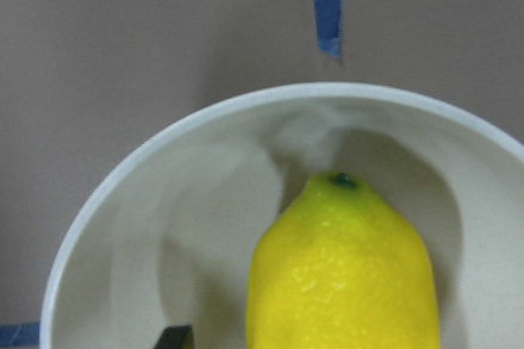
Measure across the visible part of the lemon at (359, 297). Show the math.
Actual size: about 5.6 cm
Edge pixels: (248, 297), (435, 297)
Apparent size = 435 - 248 = 187 px
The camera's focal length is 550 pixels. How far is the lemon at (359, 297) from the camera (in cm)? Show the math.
Depth = focal length * actual size / apparent size = 550 * 5.6 / 187 = 16.5 cm
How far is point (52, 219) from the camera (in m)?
0.211
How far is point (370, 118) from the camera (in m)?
0.196
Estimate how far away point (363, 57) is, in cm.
19.5
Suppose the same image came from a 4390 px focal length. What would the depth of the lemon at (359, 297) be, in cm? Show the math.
Depth = focal length * actual size / apparent size = 4390 * 5.6 / 187 = 131.5 cm
